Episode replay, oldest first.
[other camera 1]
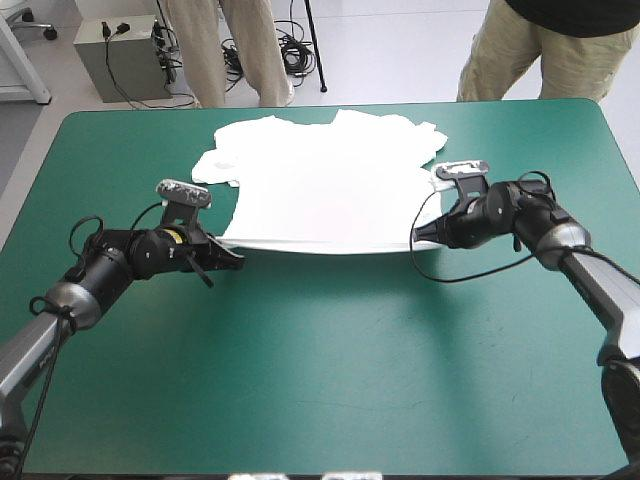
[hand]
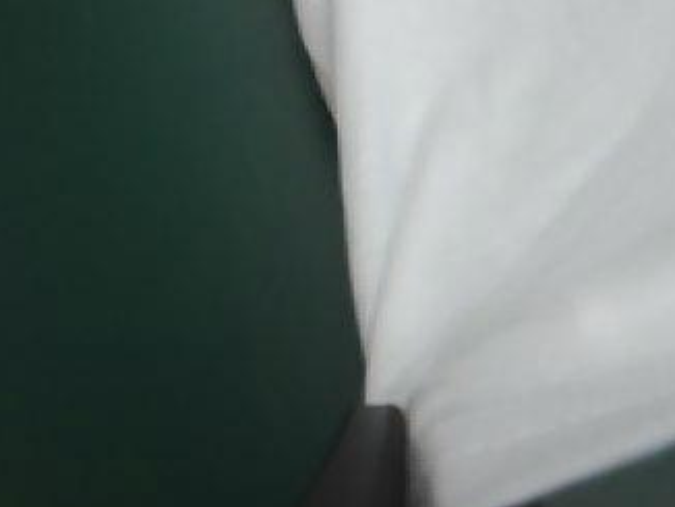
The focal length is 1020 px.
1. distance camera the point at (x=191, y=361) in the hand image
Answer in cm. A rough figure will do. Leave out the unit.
21
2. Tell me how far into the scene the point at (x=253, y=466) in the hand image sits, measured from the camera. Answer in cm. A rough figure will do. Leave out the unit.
21
